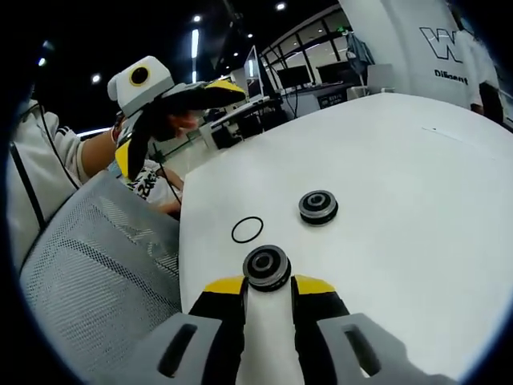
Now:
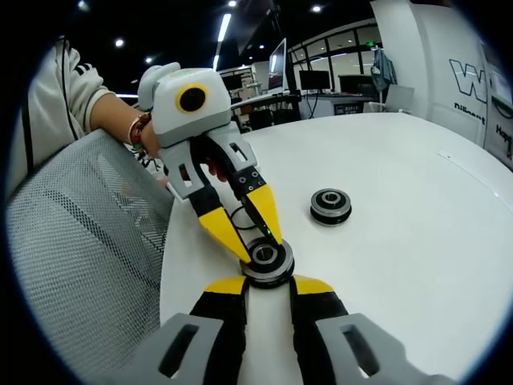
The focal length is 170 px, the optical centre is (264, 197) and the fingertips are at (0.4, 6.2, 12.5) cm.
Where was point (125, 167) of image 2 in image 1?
[128, 202]
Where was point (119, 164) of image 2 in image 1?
[122, 201]
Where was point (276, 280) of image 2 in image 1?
[274, 284]
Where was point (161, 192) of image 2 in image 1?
[166, 218]
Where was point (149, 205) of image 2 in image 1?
[157, 233]
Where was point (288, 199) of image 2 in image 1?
[279, 207]
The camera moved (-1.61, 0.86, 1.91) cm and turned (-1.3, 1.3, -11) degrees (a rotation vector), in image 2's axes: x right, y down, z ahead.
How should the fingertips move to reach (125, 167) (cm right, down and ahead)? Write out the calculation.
Same point in image 1: (128, 202)
Lens distortion: too large to triangulate
Depth by eye ≈ 19.7 cm
Right of the camera ≈ -21.8 cm
Down from the camera ≈ -4.7 cm
From the fingertips = (right, down, depth) − fingertips = (-21.8, -4.7, 19.7) − (0.4, 6.2, 12.5) = (-22.2, -10.9, 7.2) cm
Is that point where the fingertips would close? no
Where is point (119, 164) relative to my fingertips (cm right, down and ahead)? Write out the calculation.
Same point in image 1: (122, 201)
Lens distortion: too large to triangulate
Depth by eye ≈ 18.7 cm
Right of the camera ≈ -22.3 cm
Down from the camera ≈ -5.1 cm
From the fingertips = (right, down, depth) − fingertips = (-22.3, -5.1, 18.7) − (0.4, 6.2, 12.5) = (-22.7, -11.3, 6.2) cm
Is that point where the fingertips would close? no
